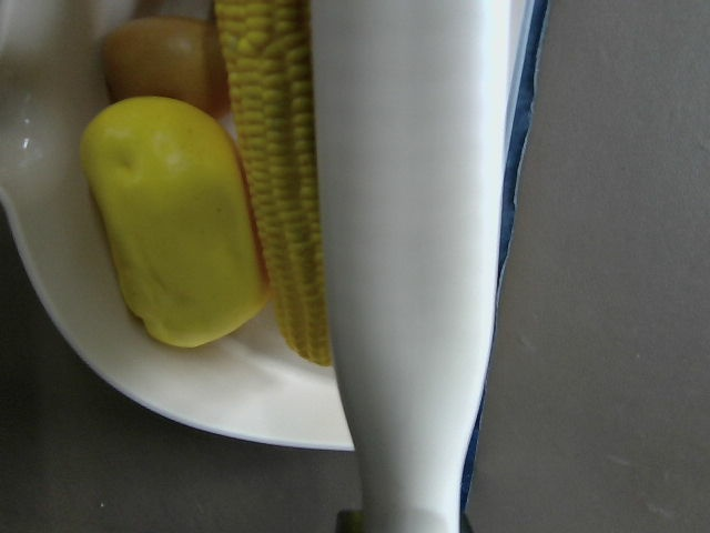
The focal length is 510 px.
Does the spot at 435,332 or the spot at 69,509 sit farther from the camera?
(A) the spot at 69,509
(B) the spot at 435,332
(A)
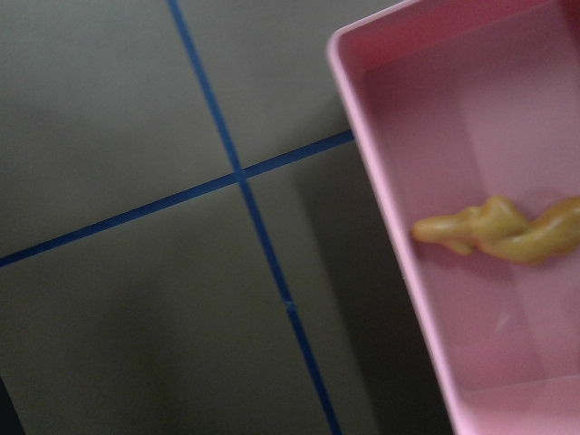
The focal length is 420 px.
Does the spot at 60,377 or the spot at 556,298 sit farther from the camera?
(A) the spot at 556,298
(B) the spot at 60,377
(B)
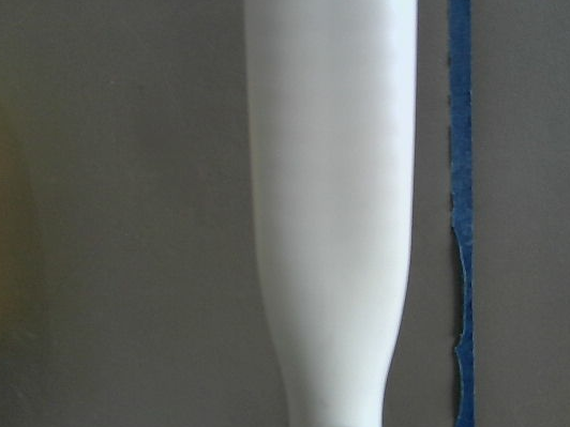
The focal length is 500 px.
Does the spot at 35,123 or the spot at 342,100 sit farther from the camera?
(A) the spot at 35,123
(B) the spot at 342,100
(A)
